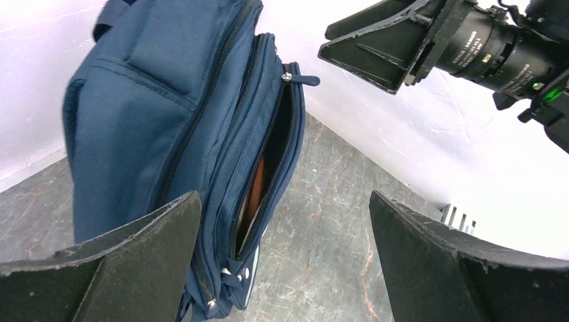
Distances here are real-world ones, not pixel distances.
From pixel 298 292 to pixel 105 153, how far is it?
1.500 ft

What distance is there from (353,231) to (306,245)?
120 mm

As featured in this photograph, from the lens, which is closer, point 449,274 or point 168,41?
point 449,274

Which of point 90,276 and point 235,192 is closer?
point 90,276

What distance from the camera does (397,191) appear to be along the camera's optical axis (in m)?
0.74

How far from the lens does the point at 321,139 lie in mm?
762

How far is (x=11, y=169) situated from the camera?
0.49 metres

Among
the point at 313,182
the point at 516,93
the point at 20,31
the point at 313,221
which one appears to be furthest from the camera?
the point at 313,182

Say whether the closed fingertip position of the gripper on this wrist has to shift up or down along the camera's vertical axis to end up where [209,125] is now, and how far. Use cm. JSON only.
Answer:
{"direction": "up", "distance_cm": 4.2}

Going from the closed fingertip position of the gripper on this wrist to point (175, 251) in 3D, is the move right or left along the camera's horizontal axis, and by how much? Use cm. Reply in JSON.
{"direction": "left", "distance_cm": 4.3}

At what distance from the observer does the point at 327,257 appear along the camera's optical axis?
0.59 m

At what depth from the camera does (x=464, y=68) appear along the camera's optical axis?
10.49 inches

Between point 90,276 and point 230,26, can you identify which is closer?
point 90,276

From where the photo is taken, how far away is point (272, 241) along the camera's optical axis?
57.0 centimetres

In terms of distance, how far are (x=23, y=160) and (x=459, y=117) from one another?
33.62 inches

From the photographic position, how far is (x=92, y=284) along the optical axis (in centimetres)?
6.6

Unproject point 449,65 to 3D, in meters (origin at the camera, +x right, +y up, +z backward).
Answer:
(0.149, 0.090, -0.267)

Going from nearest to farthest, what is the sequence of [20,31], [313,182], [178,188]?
[178,188]
[20,31]
[313,182]

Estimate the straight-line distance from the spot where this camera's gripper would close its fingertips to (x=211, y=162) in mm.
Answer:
65

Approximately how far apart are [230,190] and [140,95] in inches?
3.39

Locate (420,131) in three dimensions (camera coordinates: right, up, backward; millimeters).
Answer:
(317, 73, -698)

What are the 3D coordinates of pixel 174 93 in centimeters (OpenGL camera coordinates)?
(-7.0, 4.2, -17.5)

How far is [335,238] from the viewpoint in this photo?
2.019 ft

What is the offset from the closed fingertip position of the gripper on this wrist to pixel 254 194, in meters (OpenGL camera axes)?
(-0.026, -0.008, -0.089)

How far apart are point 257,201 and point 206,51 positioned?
0.396ft

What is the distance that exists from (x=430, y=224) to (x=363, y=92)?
668 mm

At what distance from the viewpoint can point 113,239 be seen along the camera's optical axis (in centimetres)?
8.5
